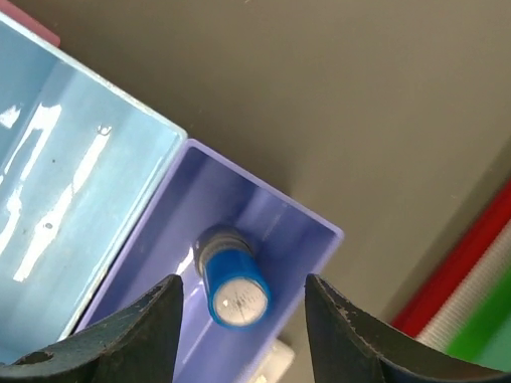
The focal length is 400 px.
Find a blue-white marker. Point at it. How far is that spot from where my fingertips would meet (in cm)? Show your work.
Where the fingertips would meet: at (243, 284), depth ≈ 14.9 cm
Blue-white marker: at (238, 297), depth ≈ 16.6 cm
Ahead = object depth − fingertip depth = 16.6 − 14.9 = 1.7 cm
Right of the fingertips ≈ -0.2 cm
Down from the fingertips ≈ 0.8 cm
Total distance = √(ahead² + right² + down²) = √(1.7² + (-0.2)² + 0.8²) = 1.9 cm
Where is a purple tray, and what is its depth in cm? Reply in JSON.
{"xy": [205, 191], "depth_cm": 21.7}
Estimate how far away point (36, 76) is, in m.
0.178
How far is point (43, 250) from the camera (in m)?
0.214
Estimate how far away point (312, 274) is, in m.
0.144
